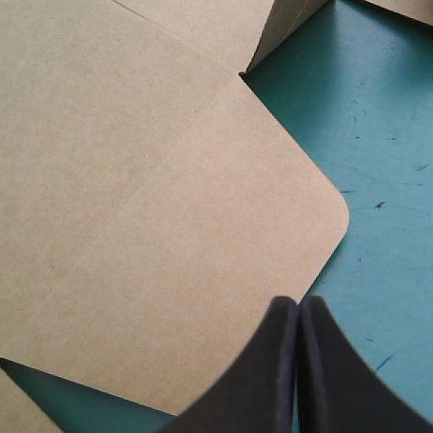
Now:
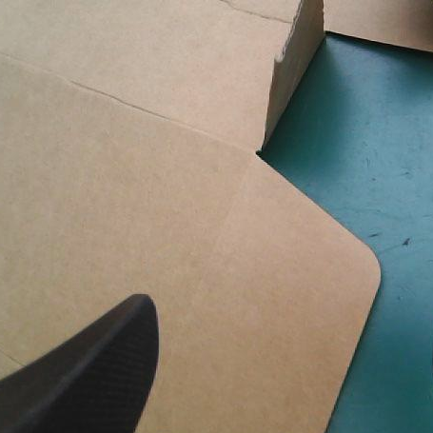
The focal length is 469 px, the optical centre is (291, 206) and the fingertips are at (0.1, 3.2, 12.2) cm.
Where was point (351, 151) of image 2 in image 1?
[339, 106]
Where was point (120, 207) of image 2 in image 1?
[62, 96]
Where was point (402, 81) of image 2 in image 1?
[405, 53]
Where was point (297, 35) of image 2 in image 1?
out of view
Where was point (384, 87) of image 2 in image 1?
[386, 54]
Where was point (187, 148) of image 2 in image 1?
[162, 53]
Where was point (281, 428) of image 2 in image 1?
[188, 377]
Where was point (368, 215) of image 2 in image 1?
[345, 171]
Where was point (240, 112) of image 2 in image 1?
[231, 34]
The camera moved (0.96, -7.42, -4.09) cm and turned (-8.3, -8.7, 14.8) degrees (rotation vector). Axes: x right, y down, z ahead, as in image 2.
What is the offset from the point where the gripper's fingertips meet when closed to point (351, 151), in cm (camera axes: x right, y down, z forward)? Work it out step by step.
In image 1: (339, 106)
Lens distortion: small
With the camera's turn undone = (339, 106) rotated by (8.3, 8.7, -14.8) degrees = (377, 10)
Shift in y = 10 - 151 = -141 px
Pixels from centre = 10 - 206 = -196 px
Depth = (focal length * move down - pixels from centre * move ahead) / shift = (469 * (-7.42) - (-196) * (-4.09)) / (-141) = (-3479.98 - 801.64) / (-141) = -4281.62 / (-141) = 30.4 cm
Right of the camera = (x - centre x) * depth / focal length = (351 - 291) * 30.4 / 469 = 3.9 cm
Down from the camera = (y - centre y) * depth / focal length = (151 - 206) * 30.4 / 469 = -3.6 cm
Offset = (right, down, depth) - fingertips = (3.9, -3.6, 30.4) - (0.1, 3.2, 12.2) = (3.8, -6.8, 18.2) cm
If I closed now, would that point be between the fingertips? no
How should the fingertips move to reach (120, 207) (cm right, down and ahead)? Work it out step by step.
In image 1: (62, 96)
Lens distortion: small
With the camera's turn undone = (62, 96) rotated by (8.3, 8.7, -14.8) degrees = (110, 84)
Shift in y = 84 - 207 = -123 px
Pixels from centre = 84 - 206 = -122 px
Depth = (focal length * move down - pixels from centre * move ahead) / shift = (469 * (-7.42) - (-122) * (-4.09)) / (-123) = (-3479.98 - 498.98) / (-123) = -3978.96 / (-123) = 32.3 cm
Right of the camera = (x - centre x) * depth / focal length = (120 - 291) * 32.3 / 469 = -11.8 cm
Down from the camera = (y - centre y) * depth / focal length = (207 - 206) * 32.3 / 469 = 0.1 cm
Offset = (right, down, depth) - fingertips = (-11.8, 0.1, 32.3) - (0.1, 3.2, 12.2) = (-11.9, -3.1, 20.1) cm
If I closed now, would that point be between the fingertips? no
